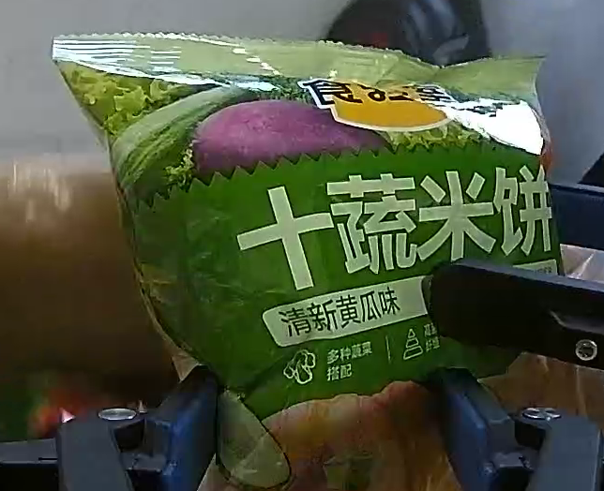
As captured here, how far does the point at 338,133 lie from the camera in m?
0.133

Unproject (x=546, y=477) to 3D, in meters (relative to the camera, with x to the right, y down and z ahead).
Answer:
(0.030, 0.029, 0.081)

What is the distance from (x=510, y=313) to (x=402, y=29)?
1333mm

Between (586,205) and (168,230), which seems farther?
(586,205)

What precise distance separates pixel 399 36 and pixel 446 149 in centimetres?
132.9

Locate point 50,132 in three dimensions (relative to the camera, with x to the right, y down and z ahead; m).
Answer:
(-0.591, -0.260, 1.557)

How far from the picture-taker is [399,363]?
130mm

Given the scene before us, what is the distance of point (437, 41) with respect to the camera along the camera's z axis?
4.210ft

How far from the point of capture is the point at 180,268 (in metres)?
0.139

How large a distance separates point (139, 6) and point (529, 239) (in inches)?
58.19

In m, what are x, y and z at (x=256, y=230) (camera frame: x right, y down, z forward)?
(-0.009, -0.003, 0.135)

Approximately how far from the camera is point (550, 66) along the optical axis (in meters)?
1.396

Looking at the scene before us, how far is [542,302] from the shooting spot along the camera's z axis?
0.417 ft

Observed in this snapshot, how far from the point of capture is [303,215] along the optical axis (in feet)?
0.434

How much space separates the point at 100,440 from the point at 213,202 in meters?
0.057

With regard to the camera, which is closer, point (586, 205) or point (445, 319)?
point (445, 319)

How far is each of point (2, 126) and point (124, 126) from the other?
4.974ft

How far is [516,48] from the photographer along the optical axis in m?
1.476

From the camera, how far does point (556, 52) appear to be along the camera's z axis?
137.4 centimetres

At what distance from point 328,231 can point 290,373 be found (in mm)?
27
